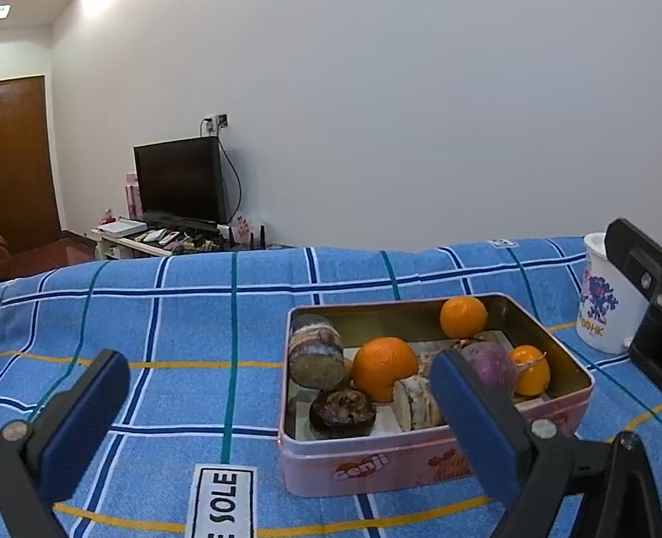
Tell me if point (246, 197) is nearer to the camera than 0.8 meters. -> No
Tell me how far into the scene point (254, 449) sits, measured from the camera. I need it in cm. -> 21.1 centimeters, roughly.
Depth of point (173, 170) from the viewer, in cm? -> Depth: 182.3 centimeters.
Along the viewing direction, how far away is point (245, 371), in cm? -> It's about 28.8 centimeters away.
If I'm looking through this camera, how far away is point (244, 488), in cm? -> 17.9 centimeters.
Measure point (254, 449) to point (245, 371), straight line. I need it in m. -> Around 0.087 meters, point to point.
